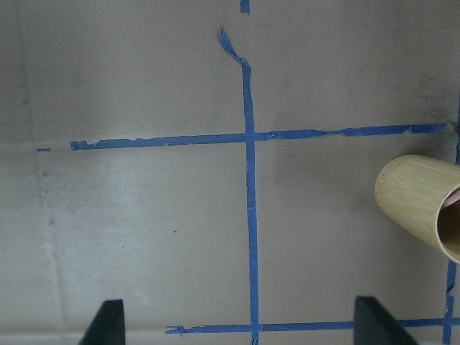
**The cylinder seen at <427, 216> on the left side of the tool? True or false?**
false

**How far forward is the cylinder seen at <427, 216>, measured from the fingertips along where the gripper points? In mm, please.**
159

